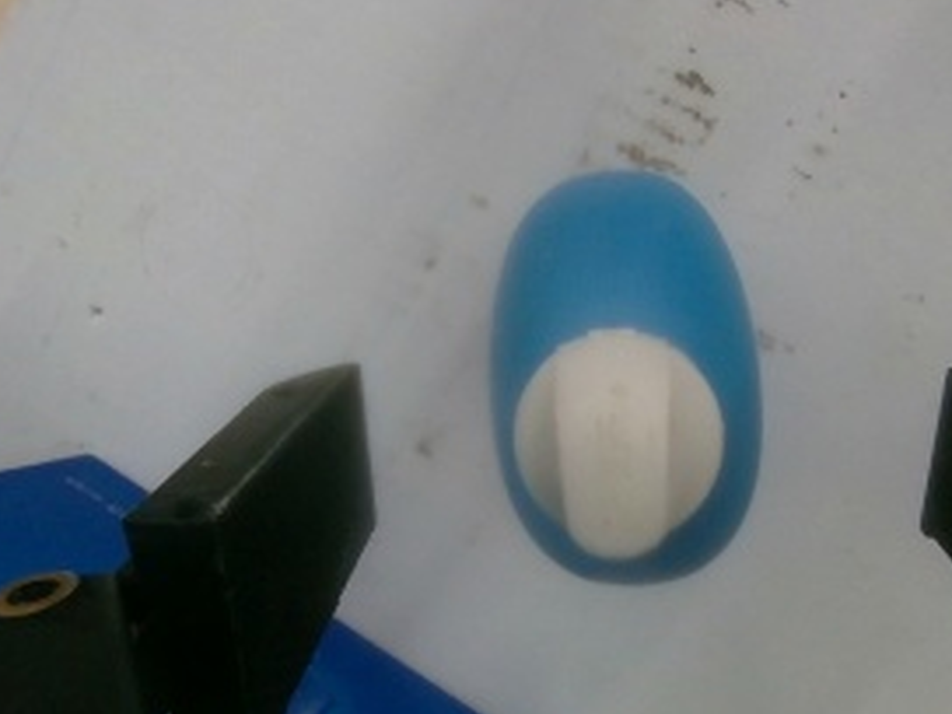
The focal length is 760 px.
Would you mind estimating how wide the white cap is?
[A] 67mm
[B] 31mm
B
